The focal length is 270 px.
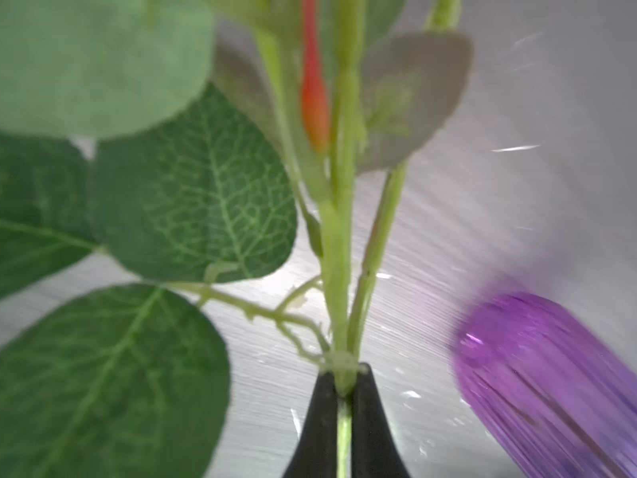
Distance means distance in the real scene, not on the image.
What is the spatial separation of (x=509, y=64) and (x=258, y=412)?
285mm

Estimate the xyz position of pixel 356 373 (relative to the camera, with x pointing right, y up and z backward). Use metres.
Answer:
(0.012, -0.039, -0.084)

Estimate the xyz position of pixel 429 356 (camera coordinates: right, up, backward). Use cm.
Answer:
(10.1, -9.9, -23.7)

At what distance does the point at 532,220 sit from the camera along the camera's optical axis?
193 millimetres

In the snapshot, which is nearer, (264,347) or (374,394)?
(374,394)

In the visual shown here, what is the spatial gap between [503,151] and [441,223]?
0.058 m

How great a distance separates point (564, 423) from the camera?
15.2 cm

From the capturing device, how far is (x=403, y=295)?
20.1 centimetres

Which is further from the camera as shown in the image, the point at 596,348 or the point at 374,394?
the point at 596,348

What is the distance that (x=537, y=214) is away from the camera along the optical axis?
0.192m

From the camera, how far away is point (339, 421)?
81mm

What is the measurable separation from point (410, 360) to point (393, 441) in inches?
7.57

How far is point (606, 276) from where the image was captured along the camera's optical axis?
240mm

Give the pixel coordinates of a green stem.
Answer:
(336, 256)

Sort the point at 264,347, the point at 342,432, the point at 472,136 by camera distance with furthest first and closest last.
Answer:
1. the point at 264,347
2. the point at 472,136
3. the point at 342,432

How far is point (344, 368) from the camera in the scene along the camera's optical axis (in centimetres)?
8.4

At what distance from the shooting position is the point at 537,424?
163 millimetres

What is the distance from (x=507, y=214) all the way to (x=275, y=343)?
0.192 metres
